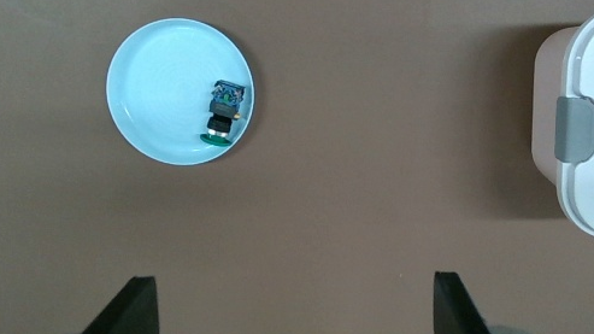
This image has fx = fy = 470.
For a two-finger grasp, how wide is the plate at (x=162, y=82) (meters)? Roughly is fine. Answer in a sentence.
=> The real width of the plate at (x=162, y=82) is roughly 0.19 m.
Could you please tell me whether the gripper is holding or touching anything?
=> No, the gripper's dark fingers are apart and don't appear to be holding or touching anything.
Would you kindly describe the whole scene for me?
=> The view looks down on a plain brownish-grey surface with a round light blue plate at the upper left, holding a small figurine-like item in blue, black and green. At the right edge is part of a pale container with a white rim and a grey latch-like piece. Two dark gripper fingers show along the bottom edge.
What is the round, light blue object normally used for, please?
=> It is a plate, normally used for serving or holding food.
